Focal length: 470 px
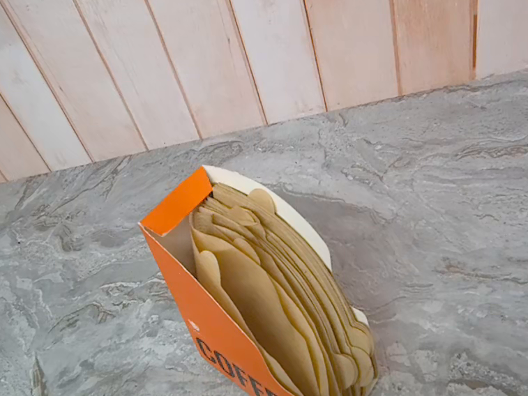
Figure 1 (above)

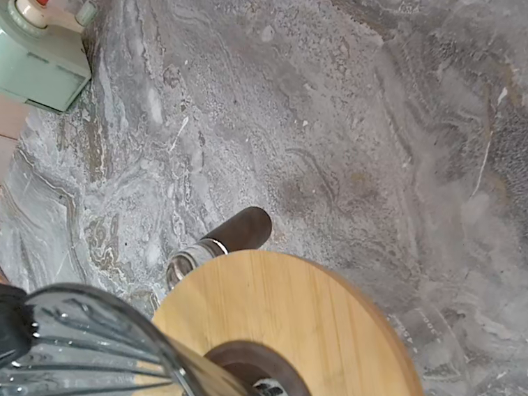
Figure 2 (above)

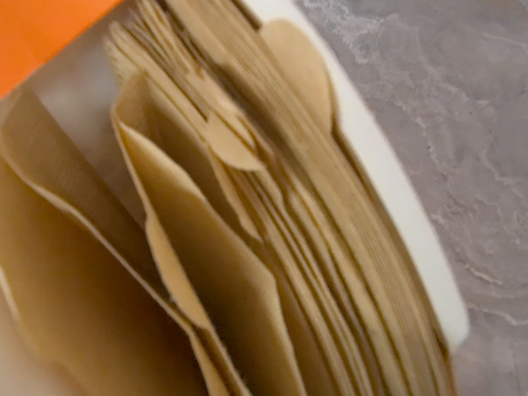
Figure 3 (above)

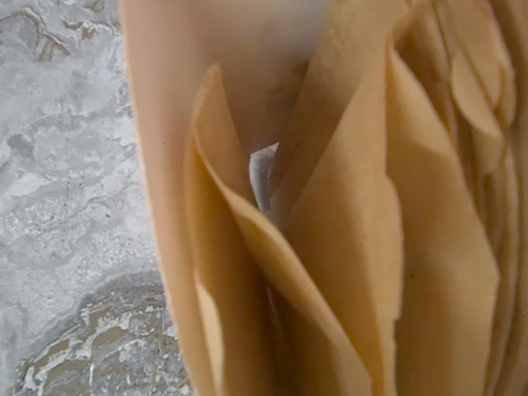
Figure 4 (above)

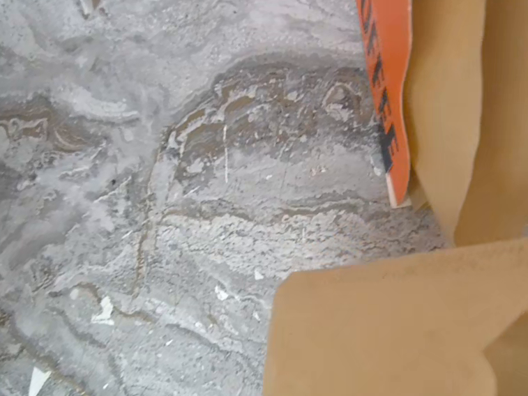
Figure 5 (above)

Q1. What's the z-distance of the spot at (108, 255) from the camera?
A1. 23.3 cm

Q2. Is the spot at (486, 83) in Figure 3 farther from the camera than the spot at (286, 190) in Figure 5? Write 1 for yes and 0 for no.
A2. 0

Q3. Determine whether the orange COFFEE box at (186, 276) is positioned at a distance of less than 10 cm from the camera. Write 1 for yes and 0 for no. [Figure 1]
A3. 0

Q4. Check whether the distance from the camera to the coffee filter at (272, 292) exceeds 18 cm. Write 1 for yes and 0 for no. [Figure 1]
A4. 1

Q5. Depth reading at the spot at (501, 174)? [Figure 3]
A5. 15.6 cm

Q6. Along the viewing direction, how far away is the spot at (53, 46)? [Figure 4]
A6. 21.8 cm

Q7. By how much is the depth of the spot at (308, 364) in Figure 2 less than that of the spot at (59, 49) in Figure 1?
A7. 36.6 cm

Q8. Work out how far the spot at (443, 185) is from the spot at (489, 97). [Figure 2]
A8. 4.5 cm

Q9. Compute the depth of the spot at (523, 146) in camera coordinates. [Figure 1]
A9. 37.3 cm

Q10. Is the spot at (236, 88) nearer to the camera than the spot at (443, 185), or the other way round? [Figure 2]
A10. The spot at (443, 185)

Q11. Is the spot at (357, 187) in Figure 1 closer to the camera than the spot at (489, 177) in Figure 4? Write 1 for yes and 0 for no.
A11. 0

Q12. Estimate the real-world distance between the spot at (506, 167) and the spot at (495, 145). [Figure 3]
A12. 0.8 cm

